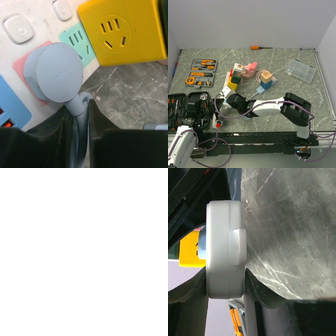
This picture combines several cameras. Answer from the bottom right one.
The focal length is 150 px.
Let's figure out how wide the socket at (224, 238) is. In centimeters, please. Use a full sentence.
The socket at (224, 238) is approximately 3.1 centimeters in width.
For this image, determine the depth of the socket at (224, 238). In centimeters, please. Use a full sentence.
Seen from the camera, the socket at (224, 238) lies at a depth of 11.6 centimeters.
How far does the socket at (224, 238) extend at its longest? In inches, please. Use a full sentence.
Based on the photo, the length of the socket at (224, 238) is estimated at 3.1 inches.
